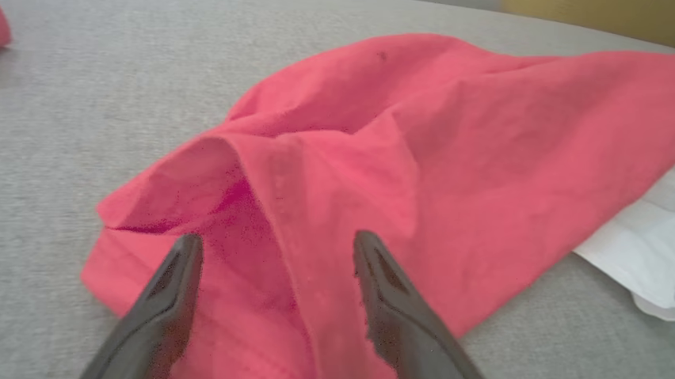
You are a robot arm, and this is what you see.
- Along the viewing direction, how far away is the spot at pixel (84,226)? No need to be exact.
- 0.14 metres.
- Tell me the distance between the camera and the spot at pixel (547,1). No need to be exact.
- 0.65 metres.
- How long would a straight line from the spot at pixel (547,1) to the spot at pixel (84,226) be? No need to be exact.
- 0.73 metres.
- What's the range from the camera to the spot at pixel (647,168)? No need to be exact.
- 0.22 metres.
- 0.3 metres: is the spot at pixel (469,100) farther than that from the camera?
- No.
